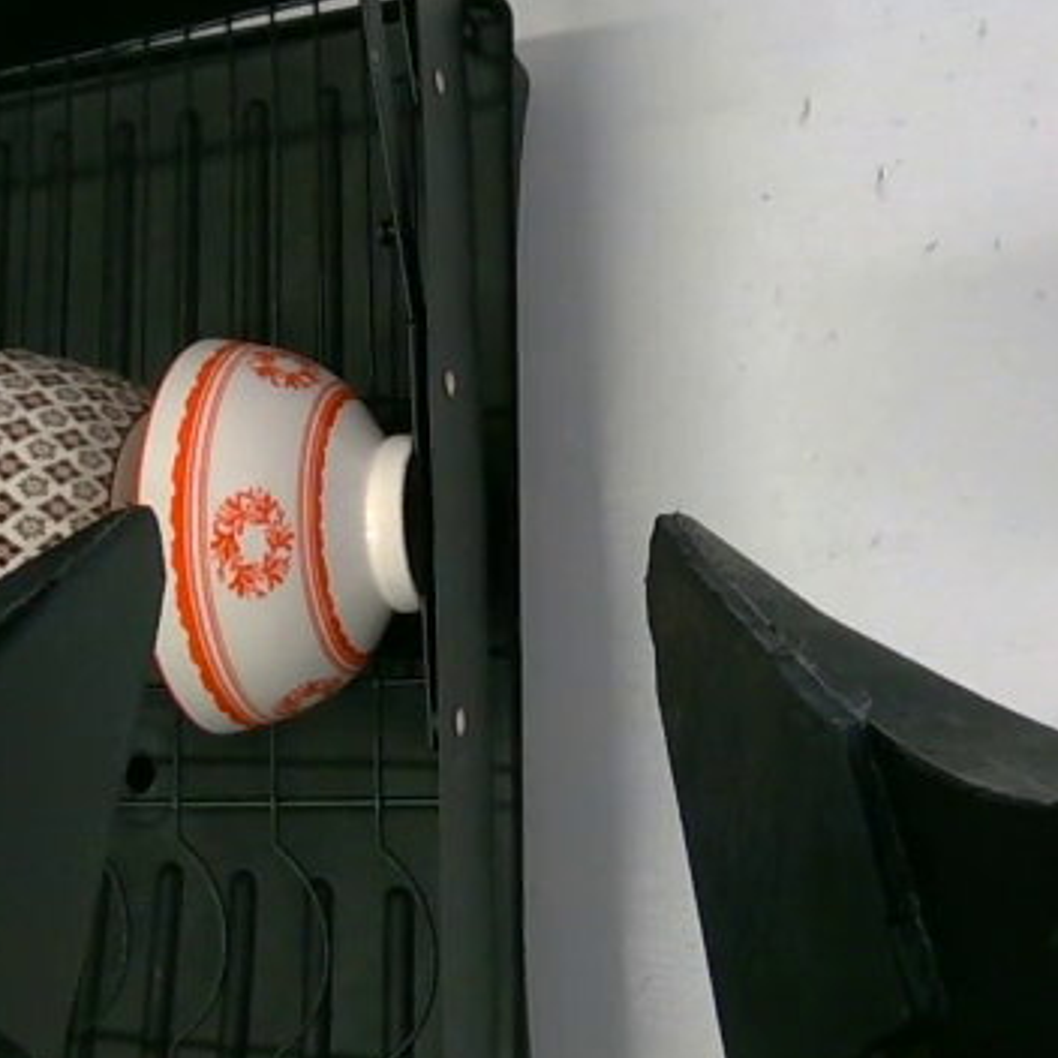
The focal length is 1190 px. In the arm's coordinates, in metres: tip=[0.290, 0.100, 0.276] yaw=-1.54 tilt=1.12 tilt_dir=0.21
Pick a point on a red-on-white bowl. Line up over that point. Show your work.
Red-on-white bowl: at (272, 473)
Going straight down, the gripper lands at: (712, 611)
Error right in the picture ~ -0.089 m
Error up in the picture ~ 0.032 m
Picture right, in the arm's axes = (cos(yaw), sin(yaw)) = (cos(-1.54), sin(-1.54)) = (0.031, -1.000)
Picture up, in the arm's axes = (-sin(yaw), cos(yaw)) = (1.000, 0.031)
Move = error right * picture right + error up * picture up = -0.089 * (0.031, -1.000) + 0.032 * (1.000, 0.031) = (0.029, 0.090) m
Goal = tip + move = (0.290, 0.100) + (0.029, 0.090) = (0.319, 0.190) m
Distance to move = sqrt(0.029**2 + 0.090**2) = 0.095 m
Lined up to begin with (within 0.02 m)? 0.095 >= 0.02, so no
